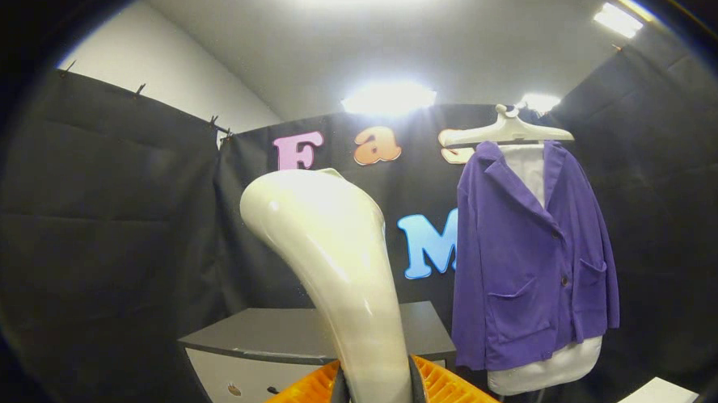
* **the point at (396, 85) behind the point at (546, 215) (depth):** 185.8 cm
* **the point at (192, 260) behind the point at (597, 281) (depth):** 58.9 cm
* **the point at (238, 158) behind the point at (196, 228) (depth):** 18.7 cm
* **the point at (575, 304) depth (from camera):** 38.0 cm
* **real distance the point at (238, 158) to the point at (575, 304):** 146.3 cm
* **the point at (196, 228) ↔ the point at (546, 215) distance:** 129.9 cm
